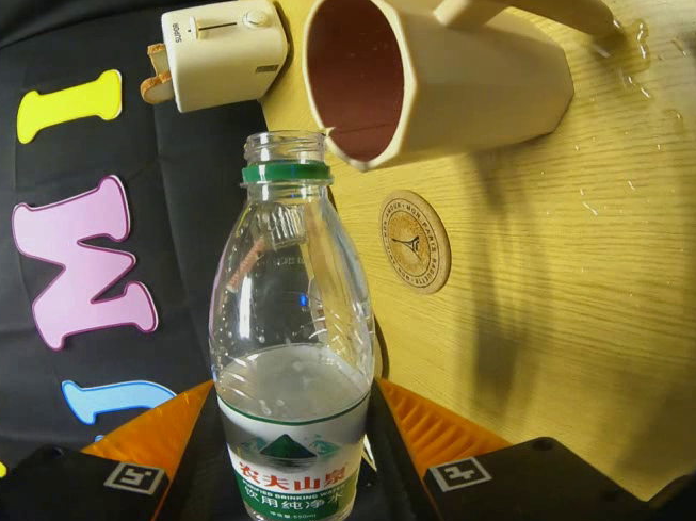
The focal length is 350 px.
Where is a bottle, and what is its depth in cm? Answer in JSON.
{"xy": [293, 326], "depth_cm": 10.5}
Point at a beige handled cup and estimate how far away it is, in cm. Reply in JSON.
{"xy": [435, 70], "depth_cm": 8.1}
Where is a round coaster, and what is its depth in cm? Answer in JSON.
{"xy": [416, 246], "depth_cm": 28.0}
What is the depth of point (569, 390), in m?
0.14
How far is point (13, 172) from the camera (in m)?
0.59
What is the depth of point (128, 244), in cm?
63.1
